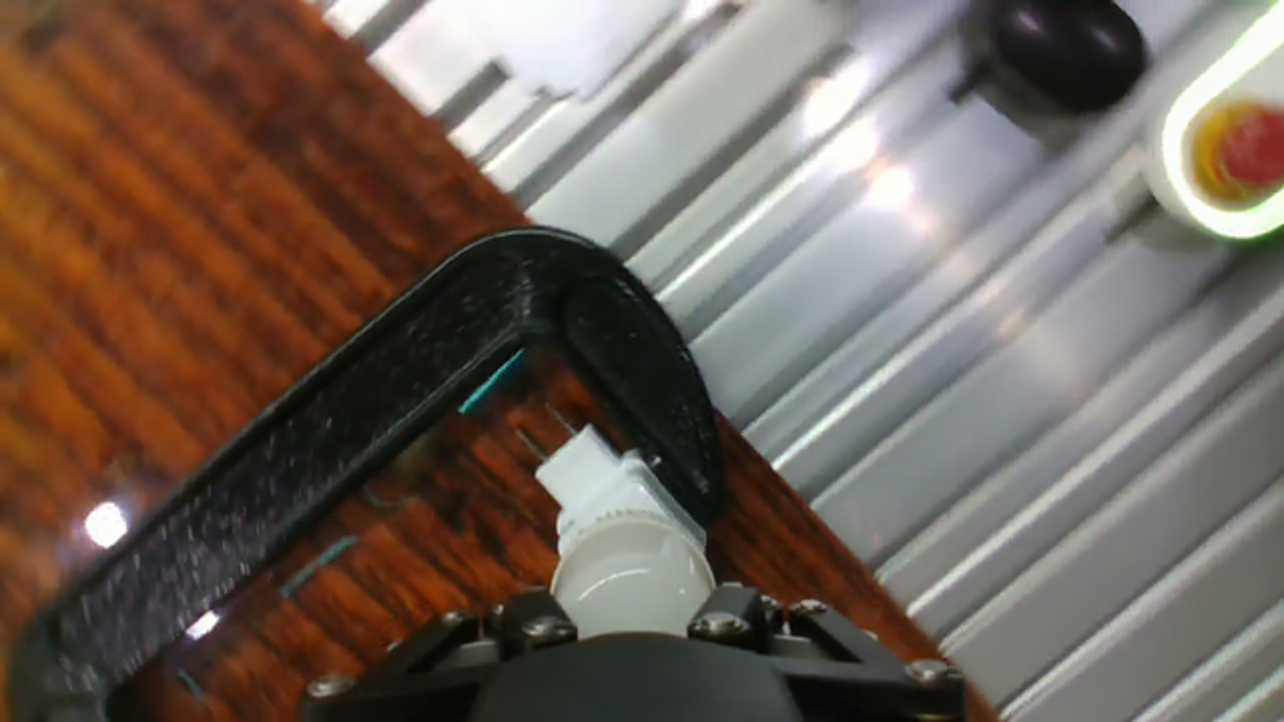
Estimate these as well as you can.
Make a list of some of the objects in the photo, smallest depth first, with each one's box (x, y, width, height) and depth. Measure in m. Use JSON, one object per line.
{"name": "red emergency stop button", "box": [1192, 100, 92, 103], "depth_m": 0.310}
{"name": "black knob", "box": [985, 0, 163, 114], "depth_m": 0.317}
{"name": "black plastic frame", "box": [10, 227, 714, 495], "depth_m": 0.338}

